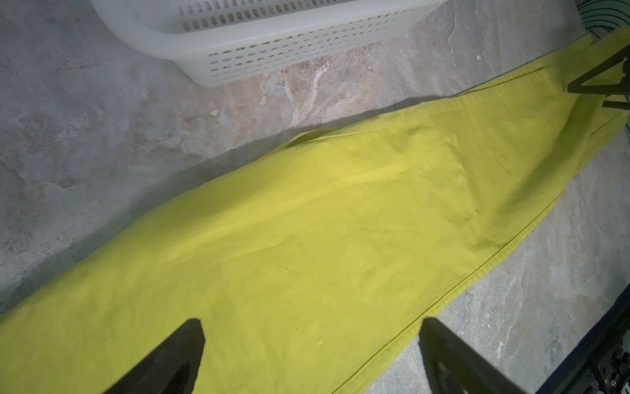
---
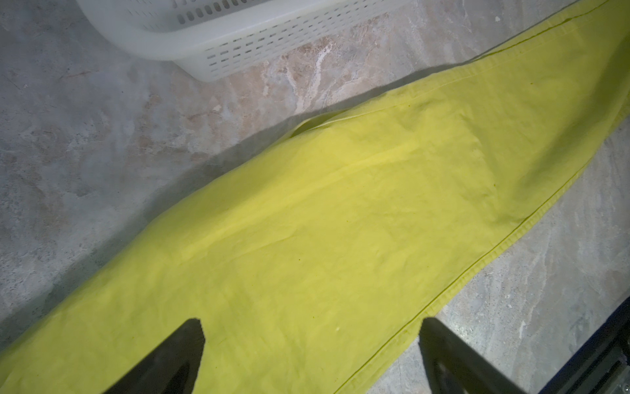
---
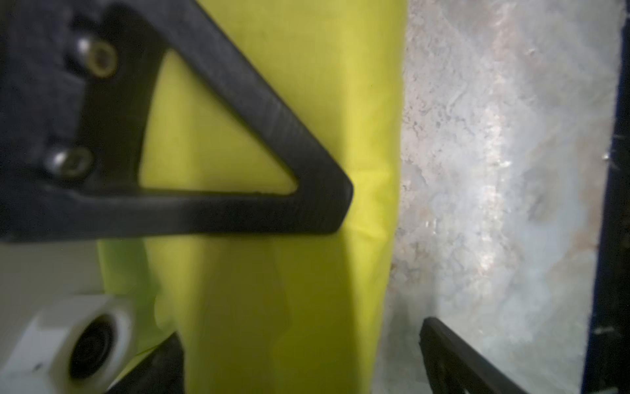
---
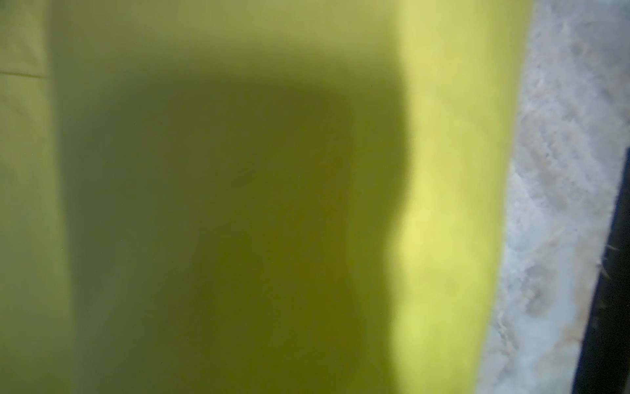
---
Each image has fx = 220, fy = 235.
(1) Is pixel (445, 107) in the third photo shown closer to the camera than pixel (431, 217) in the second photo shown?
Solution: yes
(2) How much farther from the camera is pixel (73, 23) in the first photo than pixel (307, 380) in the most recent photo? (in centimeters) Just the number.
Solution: 10.3
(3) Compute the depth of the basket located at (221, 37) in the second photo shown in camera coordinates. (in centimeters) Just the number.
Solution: 13.5
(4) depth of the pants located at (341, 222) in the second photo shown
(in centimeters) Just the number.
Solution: 24.5
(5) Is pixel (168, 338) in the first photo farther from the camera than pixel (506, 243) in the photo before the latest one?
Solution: no
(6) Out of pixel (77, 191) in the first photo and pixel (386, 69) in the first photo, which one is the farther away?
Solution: pixel (386, 69) in the first photo
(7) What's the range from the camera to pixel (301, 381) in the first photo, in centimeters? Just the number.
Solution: 23.0
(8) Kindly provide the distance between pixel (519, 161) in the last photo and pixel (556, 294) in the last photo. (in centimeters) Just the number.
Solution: 5.9
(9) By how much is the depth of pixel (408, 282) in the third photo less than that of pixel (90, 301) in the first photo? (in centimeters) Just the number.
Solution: 7.2
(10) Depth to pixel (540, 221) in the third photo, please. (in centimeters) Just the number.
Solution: 9.8
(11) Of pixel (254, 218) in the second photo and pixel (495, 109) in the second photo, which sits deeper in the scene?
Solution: pixel (495, 109) in the second photo
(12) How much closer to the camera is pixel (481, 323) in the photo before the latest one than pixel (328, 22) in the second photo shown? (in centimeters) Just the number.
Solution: 10.1
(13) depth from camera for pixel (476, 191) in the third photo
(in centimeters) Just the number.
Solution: 10.4
